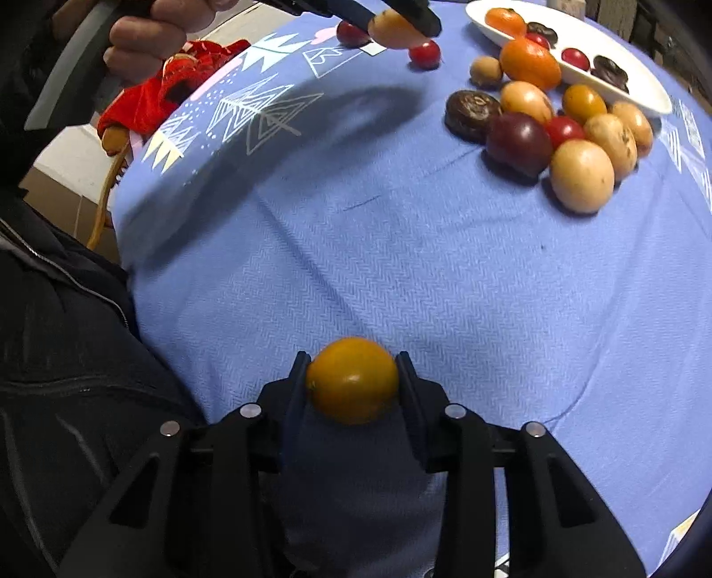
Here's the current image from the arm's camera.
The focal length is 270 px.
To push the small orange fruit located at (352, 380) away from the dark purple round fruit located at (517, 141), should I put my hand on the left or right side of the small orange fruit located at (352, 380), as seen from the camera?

Right

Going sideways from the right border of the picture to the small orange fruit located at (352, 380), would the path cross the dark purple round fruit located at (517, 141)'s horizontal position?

Yes

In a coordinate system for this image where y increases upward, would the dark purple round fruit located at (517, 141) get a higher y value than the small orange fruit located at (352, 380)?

Yes

